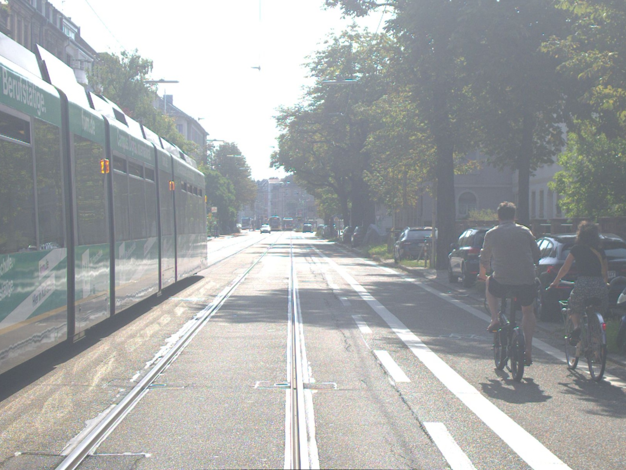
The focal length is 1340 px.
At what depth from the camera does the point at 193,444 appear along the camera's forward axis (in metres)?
9.38

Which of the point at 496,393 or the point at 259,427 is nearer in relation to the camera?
the point at 259,427

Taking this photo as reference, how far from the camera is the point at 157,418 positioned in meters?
10.7

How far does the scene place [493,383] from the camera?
13.7 meters

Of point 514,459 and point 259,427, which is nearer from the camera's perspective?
point 514,459

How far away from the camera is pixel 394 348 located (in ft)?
55.0

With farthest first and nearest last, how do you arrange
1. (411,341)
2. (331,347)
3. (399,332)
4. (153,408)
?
(399,332) → (411,341) → (331,347) → (153,408)

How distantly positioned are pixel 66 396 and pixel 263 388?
1.92 metres

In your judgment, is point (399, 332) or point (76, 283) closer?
point (76, 283)

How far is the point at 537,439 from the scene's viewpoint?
995 centimetres

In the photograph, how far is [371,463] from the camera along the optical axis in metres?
8.71

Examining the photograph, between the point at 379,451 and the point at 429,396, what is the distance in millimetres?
3063

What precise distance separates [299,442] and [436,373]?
16.1 ft

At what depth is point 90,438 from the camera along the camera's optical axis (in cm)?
969

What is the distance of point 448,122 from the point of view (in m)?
40.5

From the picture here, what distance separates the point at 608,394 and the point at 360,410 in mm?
3201

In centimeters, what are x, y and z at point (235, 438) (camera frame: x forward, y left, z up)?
(968, 56, -146)

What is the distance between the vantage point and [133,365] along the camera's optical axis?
14669 millimetres

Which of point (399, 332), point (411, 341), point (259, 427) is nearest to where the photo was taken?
point (259, 427)

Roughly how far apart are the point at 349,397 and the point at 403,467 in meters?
3.59

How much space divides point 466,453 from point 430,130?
32.1 metres

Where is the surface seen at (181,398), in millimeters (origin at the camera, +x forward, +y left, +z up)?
(11930, 1172, -1447)

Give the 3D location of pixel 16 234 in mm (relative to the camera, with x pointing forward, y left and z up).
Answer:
(11274, 2497, 4)
